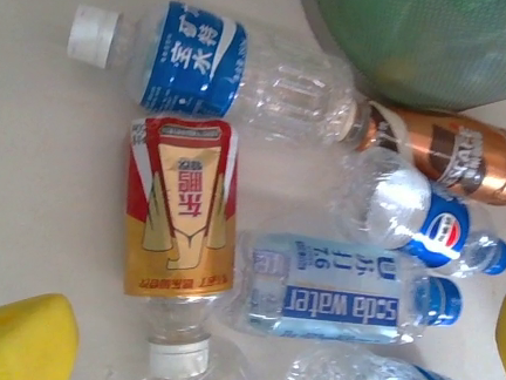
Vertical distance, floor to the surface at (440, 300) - 43mm.
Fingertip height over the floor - 195mm.
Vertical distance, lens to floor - 284mm.
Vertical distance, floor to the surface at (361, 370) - 60mm.
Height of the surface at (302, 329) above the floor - 54mm.
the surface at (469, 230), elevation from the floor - 56mm.
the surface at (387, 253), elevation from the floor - 50mm.
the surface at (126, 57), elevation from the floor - 49mm.
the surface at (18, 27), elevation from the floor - 0mm.
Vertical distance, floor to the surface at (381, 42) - 57mm.
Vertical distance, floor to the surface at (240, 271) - 46mm.
